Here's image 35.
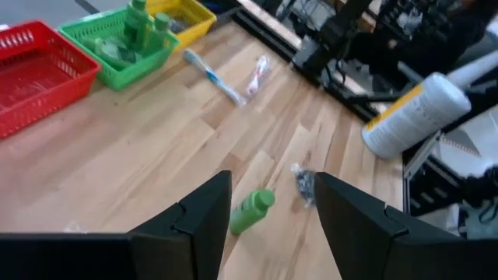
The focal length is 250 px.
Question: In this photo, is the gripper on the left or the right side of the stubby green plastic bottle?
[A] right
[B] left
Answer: A

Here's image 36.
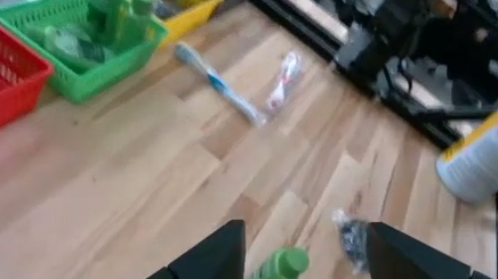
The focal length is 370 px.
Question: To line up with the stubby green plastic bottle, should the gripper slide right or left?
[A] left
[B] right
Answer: A

